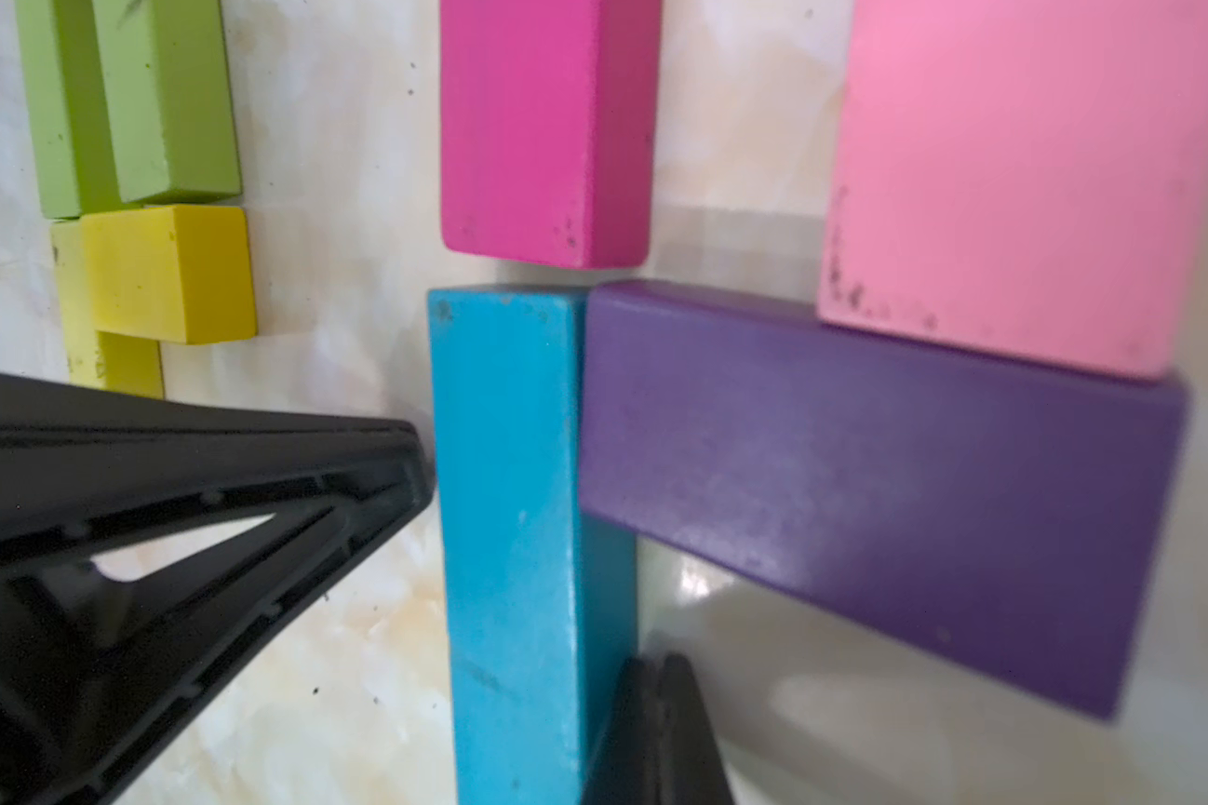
Q: Is the short purple wooden block located at (x=938, y=489)'s width under 0.01 metres? (Y/N)
A: N
Q: Which is at less depth: the yellow brick located at (x=168, y=264) or the short purple wooden block located at (x=938, y=489)?
A: the short purple wooden block
Q: How far is the short purple wooden block located at (x=938, y=489) located from the yellow brick located at (x=168, y=264)?
A: 0.167 metres
